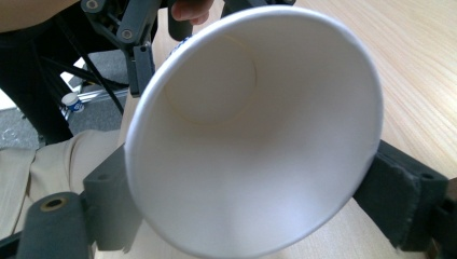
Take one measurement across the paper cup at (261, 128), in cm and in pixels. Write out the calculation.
Physical size ≈ 7.5 cm
Edge pixels: (137, 203), (371, 63)
Size in pixels = √((371 - 137)² + (203 - 63)²) = 273 px
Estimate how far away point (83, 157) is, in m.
0.315
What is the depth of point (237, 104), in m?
0.136
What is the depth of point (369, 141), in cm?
7.5
